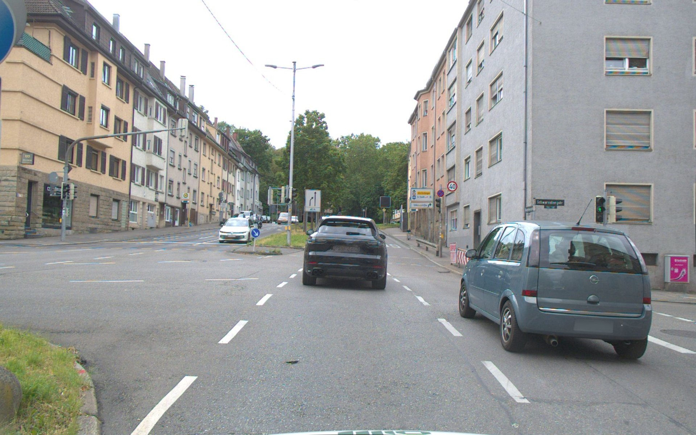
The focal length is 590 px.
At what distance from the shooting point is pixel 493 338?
7.88 metres

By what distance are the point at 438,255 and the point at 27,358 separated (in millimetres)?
28626

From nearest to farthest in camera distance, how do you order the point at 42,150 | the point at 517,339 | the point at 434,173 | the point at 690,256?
the point at 517,339
the point at 690,256
the point at 42,150
the point at 434,173

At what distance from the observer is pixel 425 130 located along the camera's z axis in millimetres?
50921

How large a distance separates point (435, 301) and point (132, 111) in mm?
42607

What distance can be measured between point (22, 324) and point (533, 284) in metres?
6.35

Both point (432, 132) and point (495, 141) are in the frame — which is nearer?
point (495, 141)

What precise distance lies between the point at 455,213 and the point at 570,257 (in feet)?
104

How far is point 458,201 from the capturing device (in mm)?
36154

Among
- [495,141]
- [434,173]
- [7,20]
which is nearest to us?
[7,20]

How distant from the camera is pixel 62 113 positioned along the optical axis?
1443 inches

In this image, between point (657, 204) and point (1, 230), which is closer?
point (657, 204)

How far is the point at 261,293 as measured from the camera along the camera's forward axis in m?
11.4

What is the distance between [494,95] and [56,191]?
2422cm

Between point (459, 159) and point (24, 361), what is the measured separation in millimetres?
33068

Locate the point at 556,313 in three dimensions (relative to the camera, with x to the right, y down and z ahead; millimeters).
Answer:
(2251, 1053, 6483)

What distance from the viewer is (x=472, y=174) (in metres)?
32.8

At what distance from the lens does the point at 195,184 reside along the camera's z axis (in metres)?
69.2

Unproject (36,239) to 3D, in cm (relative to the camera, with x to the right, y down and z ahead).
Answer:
(-1791, 137, 3303)

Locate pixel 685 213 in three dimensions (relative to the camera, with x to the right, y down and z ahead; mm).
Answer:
(12501, -9, 22045)

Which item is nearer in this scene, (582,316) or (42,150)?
(582,316)

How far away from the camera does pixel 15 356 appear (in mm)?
5447

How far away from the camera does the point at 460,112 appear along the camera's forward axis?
36542 millimetres
